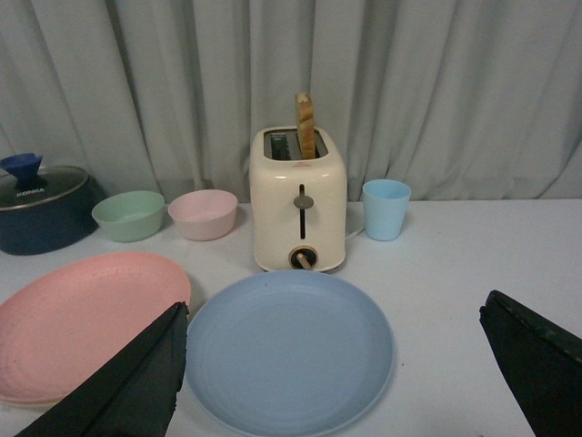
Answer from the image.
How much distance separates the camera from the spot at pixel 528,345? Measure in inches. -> It's about 3.1 in away.
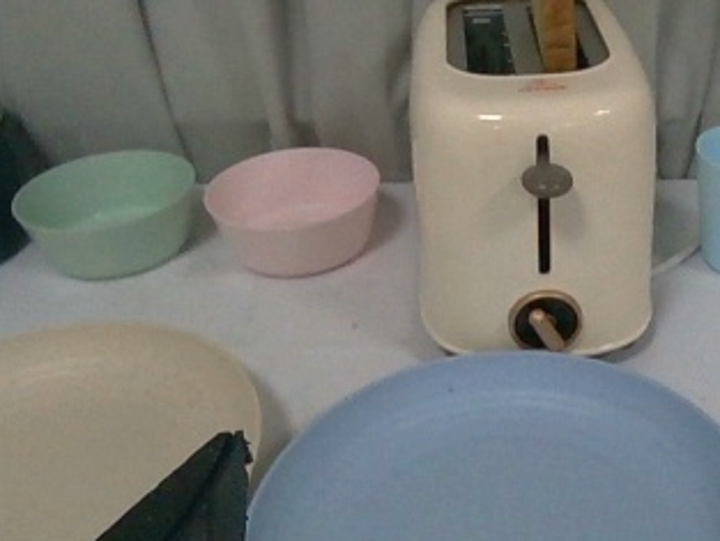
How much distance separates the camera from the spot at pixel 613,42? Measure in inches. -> It's about 19.6 in away.
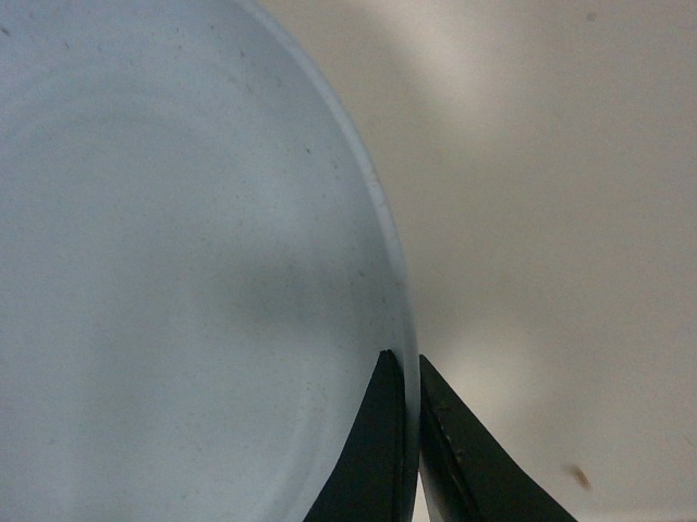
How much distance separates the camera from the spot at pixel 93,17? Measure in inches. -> It's about 5.1 in away.
